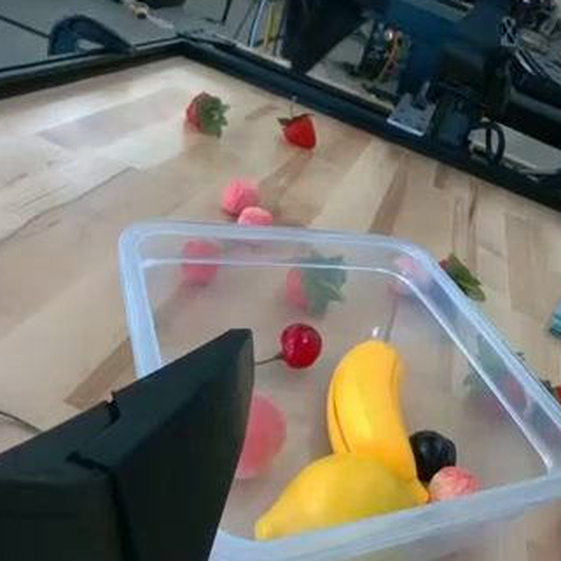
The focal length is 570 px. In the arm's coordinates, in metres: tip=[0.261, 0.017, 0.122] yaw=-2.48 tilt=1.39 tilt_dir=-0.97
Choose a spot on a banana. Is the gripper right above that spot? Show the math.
Banana: at (366, 425)
Where the gripper would land: below the image
Error right in the image ≈ 0.030 m
Error up in the image ≈ 0.088 m
Image right, in the arm's axes = (cos(yaw), sin(yaw)) = (cos(-2.48), sin(-2.48)) = (-0.789, -0.614)
Image up, in the arm's axes = (-sin(yaw), cos(yaw)) = (0.614, -0.789)
Move = error right × image right + error up × image up = 0.030 × (-0.789, -0.614) + 0.088 × (0.614, -0.789) = (0.030, -0.088) m
Target = tip + move = (0.261, 0.017) + (0.030, -0.088) = (0.291, -0.071) m
Distance to move = √(0.030² + (-0.088)²) = 0.093 m
Lined up (within 0.02 m)? 0.093 ≥ 0.02, so no
